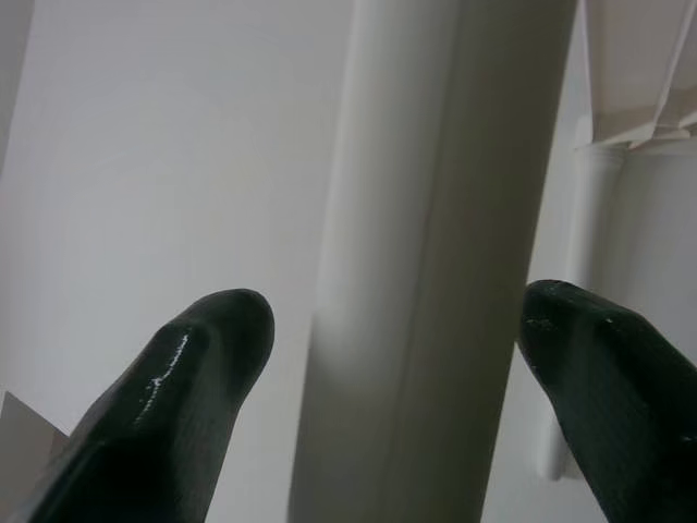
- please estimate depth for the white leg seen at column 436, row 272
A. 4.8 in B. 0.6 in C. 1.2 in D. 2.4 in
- D
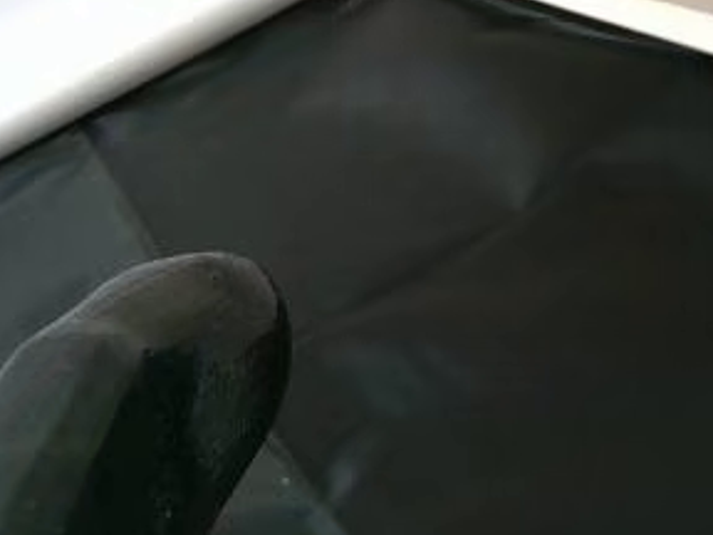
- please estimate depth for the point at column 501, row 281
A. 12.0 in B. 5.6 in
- A
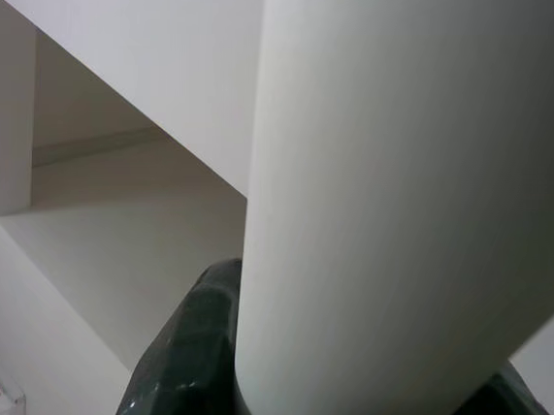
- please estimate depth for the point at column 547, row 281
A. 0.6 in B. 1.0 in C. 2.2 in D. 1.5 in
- C
